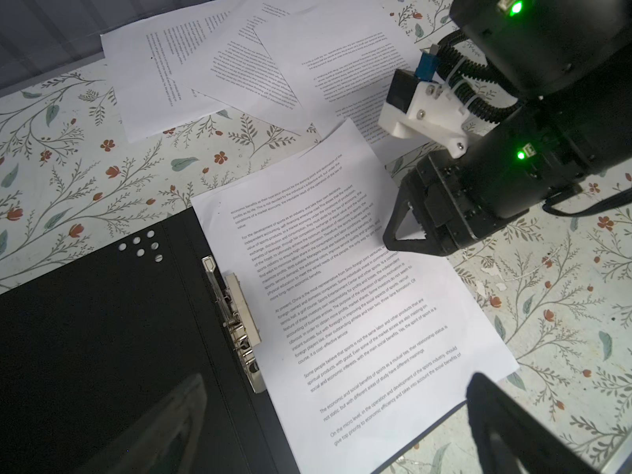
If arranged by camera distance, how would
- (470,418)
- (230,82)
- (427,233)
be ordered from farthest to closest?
1. (230,82)
2. (427,233)
3. (470,418)

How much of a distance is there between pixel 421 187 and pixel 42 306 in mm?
378

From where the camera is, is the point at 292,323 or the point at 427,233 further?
the point at 292,323

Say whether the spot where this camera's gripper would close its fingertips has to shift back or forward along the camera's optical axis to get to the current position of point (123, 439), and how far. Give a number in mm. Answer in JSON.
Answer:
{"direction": "back", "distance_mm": 24}

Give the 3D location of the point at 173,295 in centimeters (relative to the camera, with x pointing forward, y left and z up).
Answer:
(28.7, 14.6, -5.6)

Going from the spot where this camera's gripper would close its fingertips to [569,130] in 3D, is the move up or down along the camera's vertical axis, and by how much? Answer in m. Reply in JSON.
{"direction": "up", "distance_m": 0.106}

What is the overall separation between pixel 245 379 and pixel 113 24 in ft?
1.68

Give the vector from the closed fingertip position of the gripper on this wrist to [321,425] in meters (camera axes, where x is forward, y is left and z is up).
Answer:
(0.147, 0.000, -0.108)

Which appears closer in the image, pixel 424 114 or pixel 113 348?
pixel 424 114

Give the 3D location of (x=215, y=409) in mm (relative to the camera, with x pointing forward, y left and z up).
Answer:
(249, 90, -146)

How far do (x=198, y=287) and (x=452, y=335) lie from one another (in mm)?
266

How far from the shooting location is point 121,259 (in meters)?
0.30

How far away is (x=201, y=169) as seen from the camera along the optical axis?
13.33 inches

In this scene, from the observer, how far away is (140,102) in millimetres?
376

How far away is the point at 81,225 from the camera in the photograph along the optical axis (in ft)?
1.04

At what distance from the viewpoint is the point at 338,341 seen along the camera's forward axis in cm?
26.4

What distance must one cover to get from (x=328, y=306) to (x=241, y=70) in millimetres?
337

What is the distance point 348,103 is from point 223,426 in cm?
37.7

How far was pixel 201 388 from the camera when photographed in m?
0.10

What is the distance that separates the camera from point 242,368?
259 millimetres

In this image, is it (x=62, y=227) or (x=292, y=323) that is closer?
(x=292, y=323)

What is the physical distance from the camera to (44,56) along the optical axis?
1.354 feet

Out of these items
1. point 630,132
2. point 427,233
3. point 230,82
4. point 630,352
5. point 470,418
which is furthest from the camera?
point 230,82

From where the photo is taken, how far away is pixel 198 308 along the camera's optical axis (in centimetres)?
28.1

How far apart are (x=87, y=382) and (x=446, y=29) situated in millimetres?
629

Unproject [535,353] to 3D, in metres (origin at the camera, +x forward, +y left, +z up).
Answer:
(0.252, -0.223, -0.110)

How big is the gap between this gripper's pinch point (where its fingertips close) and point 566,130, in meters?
0.18
